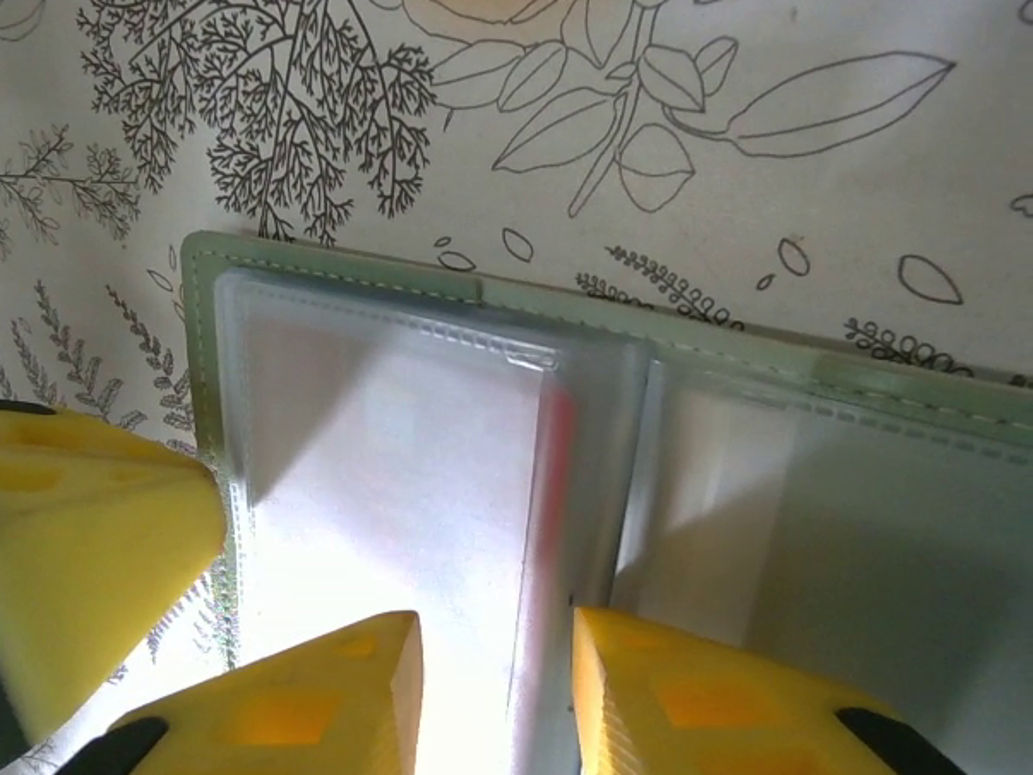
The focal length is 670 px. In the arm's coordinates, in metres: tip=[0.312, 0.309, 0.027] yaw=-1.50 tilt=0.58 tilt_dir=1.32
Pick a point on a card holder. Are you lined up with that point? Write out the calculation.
Card holder: pixel (794, 489)
Going straight down, the gripper lands at: (511, 628)
Offset right in the picture ≈ 0.034 m
Offset up in the picture ≈ 0.027 m
Picture right, in the arm's axes = (cos(yaw), sin(yaw)) = (cos(-1.50), sin(-1.50)) = (0.071, -0.997)
Picture up, in the arm's axes = (-sin(yaw), cos(yaw)) = (0.997, 0.071)
Move = offset right × picture right + offset up × picture up = 0.034 × (0.071, -0.997) + 0.027 × (0.997, 0.071) = (0.029, -0.032) m
New position = tip + move = (0.312, 0.309) + (0.029, -0.032) = (0.341, 0.277) m
Length of the move = √(0.029² + (-0.032)²) = 0.043 m
Lined up (within 0.02 m)? 0.043 ≥ 0.02, so no
